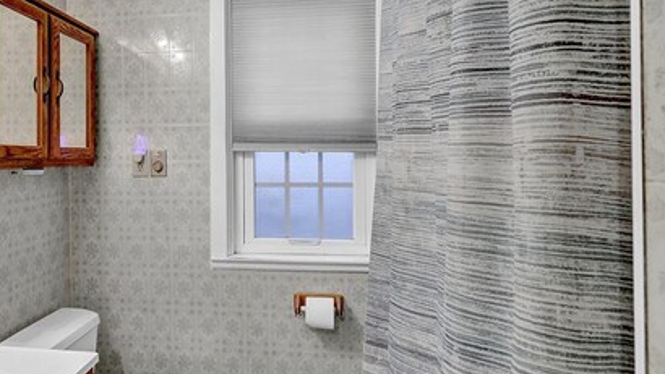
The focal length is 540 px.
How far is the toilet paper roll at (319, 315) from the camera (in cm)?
211.9
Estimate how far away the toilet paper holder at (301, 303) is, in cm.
218.9
